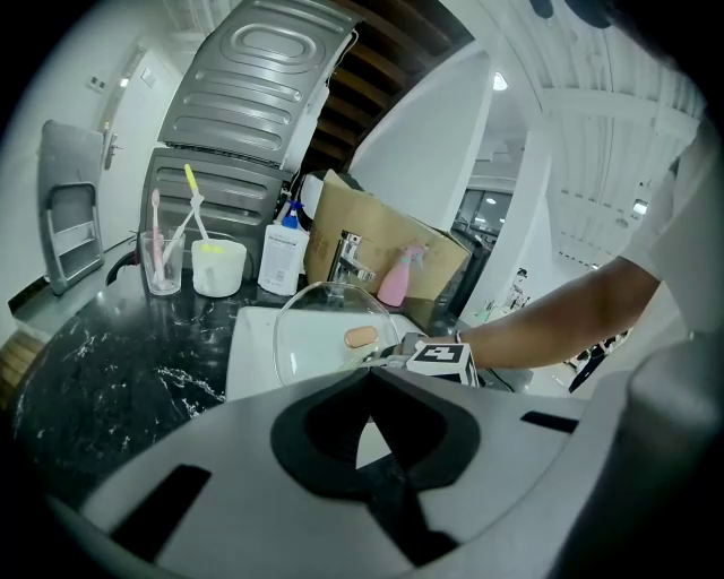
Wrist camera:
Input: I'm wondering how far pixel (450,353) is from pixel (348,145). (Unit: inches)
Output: about 89.6 in
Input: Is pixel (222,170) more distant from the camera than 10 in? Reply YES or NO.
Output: YES
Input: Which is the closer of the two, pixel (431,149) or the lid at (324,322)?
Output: the lid at (324,322)
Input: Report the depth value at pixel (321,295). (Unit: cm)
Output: about 43.0 cm
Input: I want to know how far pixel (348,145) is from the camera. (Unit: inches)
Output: about 64.9 in
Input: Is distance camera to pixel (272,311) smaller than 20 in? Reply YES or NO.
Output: YES
